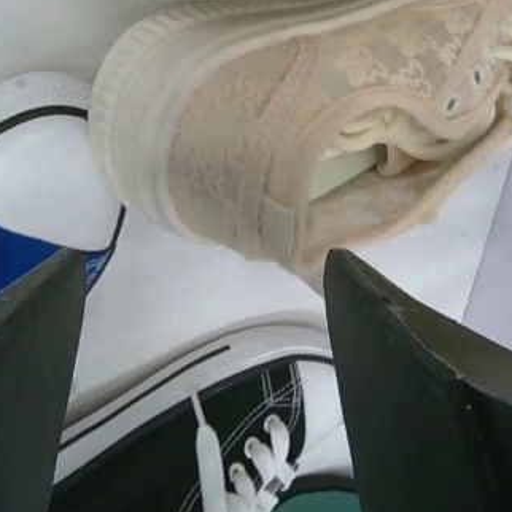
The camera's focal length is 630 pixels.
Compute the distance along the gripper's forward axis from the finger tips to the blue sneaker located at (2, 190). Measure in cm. 5.4 centimetres
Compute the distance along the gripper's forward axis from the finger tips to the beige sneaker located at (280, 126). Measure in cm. 4.5 centimetres
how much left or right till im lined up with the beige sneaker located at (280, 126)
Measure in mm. right: 21 millimetres
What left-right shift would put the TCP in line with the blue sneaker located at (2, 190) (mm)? left: 70 millimetres
